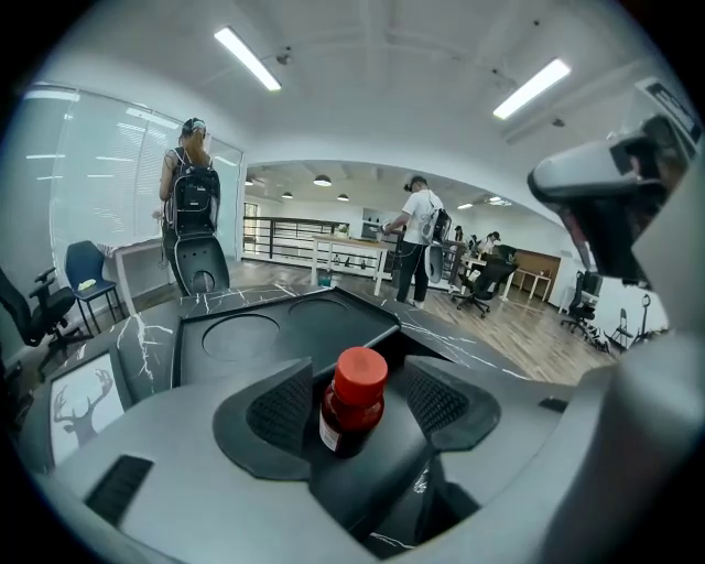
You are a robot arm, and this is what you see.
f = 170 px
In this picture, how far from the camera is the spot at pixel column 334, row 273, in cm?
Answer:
316.4 centimetres.
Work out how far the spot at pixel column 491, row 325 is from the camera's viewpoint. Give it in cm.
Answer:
190.4 centimetres.
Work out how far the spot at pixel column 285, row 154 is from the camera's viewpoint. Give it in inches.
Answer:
102.7 inches.
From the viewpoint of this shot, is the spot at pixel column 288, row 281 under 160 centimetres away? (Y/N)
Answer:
N.
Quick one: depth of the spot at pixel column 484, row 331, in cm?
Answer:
175.6 centimetres.
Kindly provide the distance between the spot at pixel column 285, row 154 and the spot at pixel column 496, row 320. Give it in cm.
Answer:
465.6 centimetres.
